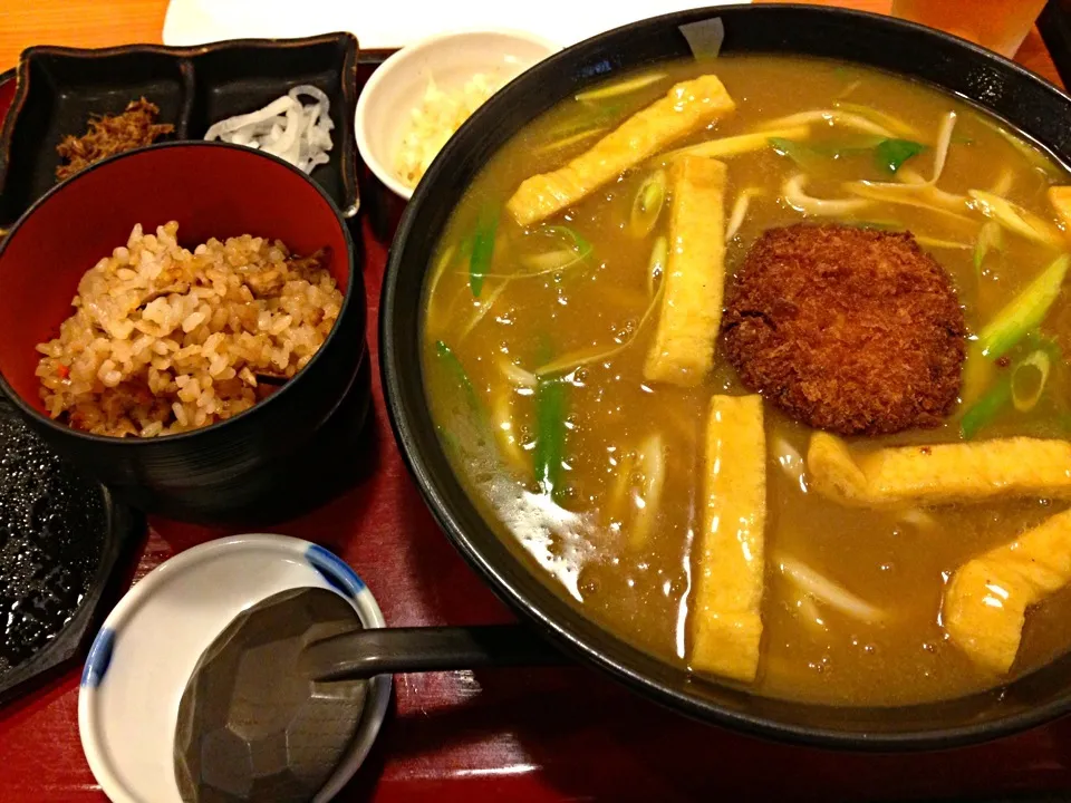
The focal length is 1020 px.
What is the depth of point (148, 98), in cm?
43.2
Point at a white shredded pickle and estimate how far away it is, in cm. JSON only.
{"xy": [283, 128], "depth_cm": 42.1}
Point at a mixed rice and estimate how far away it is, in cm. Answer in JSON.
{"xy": [184, 332], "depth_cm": 29.9}
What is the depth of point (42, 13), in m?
0.460
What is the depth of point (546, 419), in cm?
27.2
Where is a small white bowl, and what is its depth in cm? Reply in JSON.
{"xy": [446, 75], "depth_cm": 43.0}
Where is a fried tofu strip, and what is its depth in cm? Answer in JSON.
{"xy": [731, 541], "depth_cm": 25.1}
